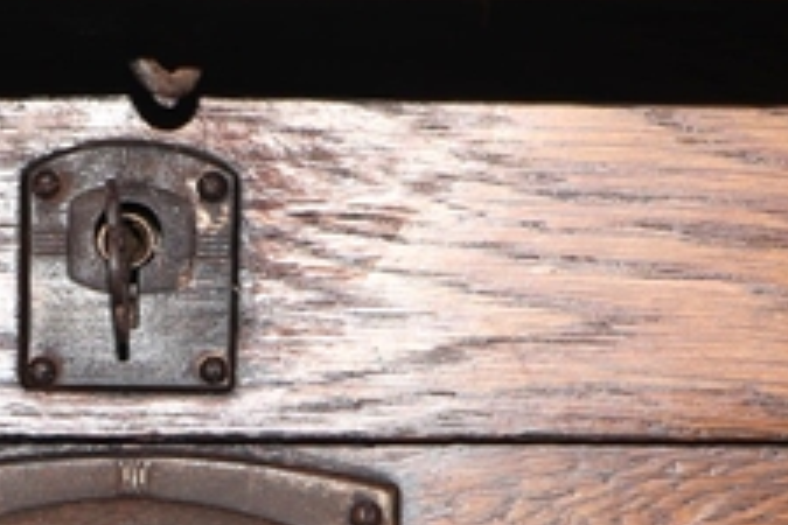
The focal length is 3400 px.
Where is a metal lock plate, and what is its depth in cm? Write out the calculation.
Pixel: (131, 267)
Edges: (127, 141), (131, 386)
Apparent size = sqrt((131 - 127)^2 + (386 - 141)^2) = 245 px
True size ≈ 4.6 cm
Depth = focal length * true size / apparent size = 3400 * 4.6 / 245 = 63.8 cm
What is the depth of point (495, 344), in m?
0.638
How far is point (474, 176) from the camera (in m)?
0.633
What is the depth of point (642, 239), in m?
0.635
